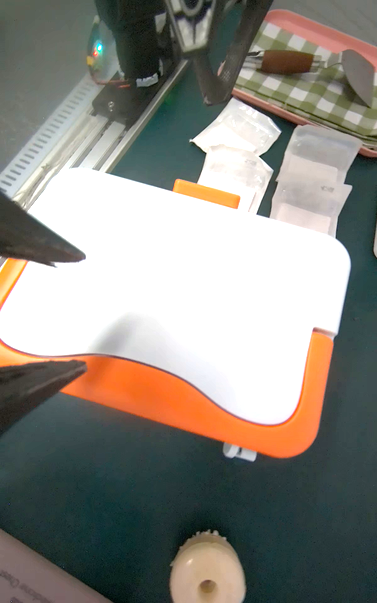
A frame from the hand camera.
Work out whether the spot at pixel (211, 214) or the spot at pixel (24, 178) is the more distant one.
the spot at pixel (24, 178)
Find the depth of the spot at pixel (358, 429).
26.9cm
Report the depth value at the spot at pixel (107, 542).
23.5cm
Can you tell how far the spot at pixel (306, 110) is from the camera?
36.4cm
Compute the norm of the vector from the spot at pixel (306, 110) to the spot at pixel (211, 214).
38.5cm
